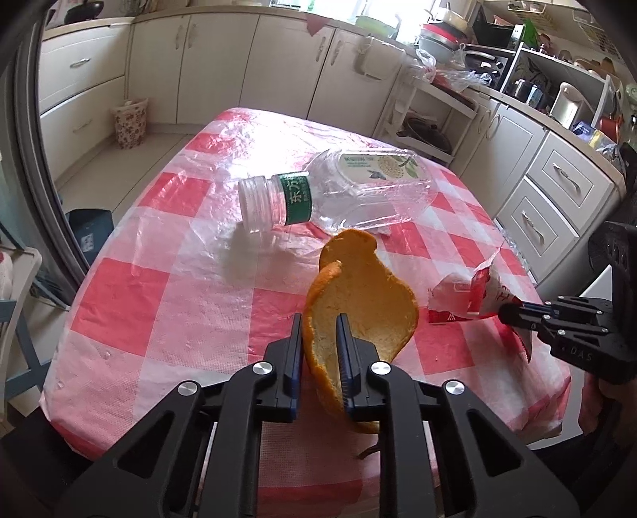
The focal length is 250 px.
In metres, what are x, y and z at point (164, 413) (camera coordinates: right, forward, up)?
(-0.045, 0.051, -0.046)

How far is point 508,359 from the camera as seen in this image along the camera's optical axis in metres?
0.16

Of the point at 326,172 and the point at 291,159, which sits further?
the point at 291,159

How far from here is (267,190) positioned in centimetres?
15.6

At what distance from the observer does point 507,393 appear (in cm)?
13.2

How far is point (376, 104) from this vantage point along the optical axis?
1055 millimetres

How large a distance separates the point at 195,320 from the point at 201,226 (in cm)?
7.7

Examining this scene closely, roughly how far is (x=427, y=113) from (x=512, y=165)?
1.882 ft

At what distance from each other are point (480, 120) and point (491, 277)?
114.3cm

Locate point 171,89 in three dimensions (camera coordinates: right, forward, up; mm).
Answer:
(-784, 905, 911)

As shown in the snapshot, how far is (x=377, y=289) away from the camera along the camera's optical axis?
0.426 feet

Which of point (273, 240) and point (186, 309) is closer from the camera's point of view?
point (186, 309)

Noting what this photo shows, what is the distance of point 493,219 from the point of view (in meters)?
0.78

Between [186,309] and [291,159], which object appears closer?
[186,309]

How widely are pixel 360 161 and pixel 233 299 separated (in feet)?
0.43

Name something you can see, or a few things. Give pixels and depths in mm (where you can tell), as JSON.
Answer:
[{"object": "blue box", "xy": [90, 231]}, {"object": "clear empty plastic bottle", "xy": [342, 195]}, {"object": "orange peel", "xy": [370, 295], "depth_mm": 127}, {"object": "checked table", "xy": [159, 299], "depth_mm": 119}, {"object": "small floral bin", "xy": [129, 121], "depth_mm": 836}]

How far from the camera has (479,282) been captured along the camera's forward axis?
15.4 cm

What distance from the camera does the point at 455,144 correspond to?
1.01 m
